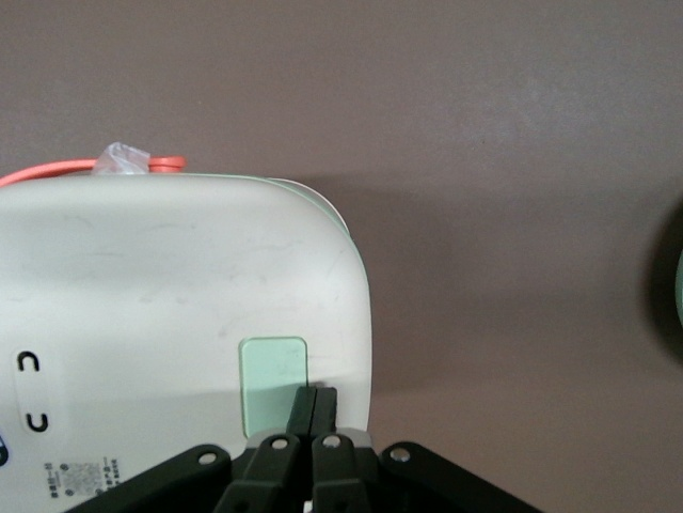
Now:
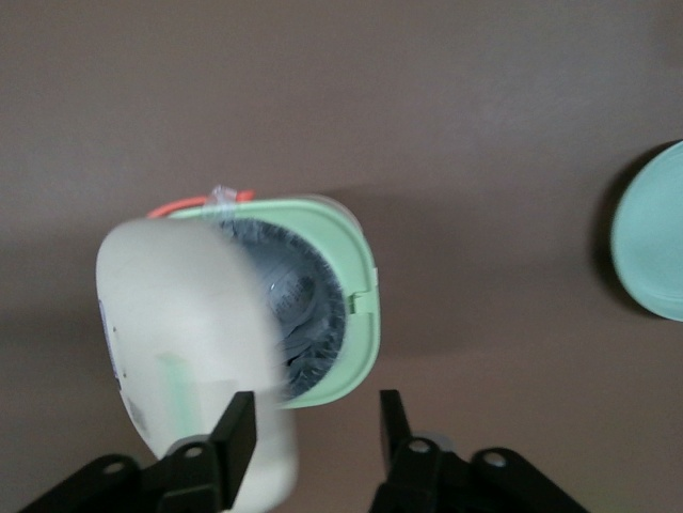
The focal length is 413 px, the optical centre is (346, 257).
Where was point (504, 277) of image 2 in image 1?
[530, 311]
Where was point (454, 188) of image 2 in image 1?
[477, 187]
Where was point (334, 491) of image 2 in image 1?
out of view
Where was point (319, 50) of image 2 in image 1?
out of view
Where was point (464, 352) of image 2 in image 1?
[469, 405]
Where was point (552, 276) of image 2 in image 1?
[592, 314]
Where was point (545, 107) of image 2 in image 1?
[611, 87]
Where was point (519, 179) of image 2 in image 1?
[564, 182]
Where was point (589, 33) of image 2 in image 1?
out of view
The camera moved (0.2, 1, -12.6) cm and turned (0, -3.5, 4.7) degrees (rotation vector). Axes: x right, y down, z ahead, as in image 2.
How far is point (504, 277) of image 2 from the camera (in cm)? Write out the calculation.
Same point in image 1: (530, 311)
Lens distortion: small
Without the rotation = (530, 311) rotated by (0, 3.5, -4.7) degrees = (565, 296)
Disparity in x = 565 - 504 = 61 px
Pixels from centre = 565 - 346 = 219 px
Depth = (focal length × move right - pixels from centre × move ahead) / disparity = (413 × 0.2 - 219 × (-12.6)) / 61 = (82.6 - (-2759.4)) / 61 = 2842 / 61 = 46.6 cm
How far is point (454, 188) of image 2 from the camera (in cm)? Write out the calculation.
Same point in image 1: (477, 187)
Lens distortion: small
Without the rotation = (477, 187) rotated by (0, 3.5, -4.7) degrees = (499, 174)
Disparity in x = 499 - 454 = 45 px
Pixels from centre = 499 - 346 = 153 px
Depth = (focal length × move right - pixels from centre × move ahead) / disparity = (413 × 0.2 - 153 × (-12.6)) / 45 = (82.6 - (-1927.8)) / 45 = 2010.4 / 45 = 44.7 cm
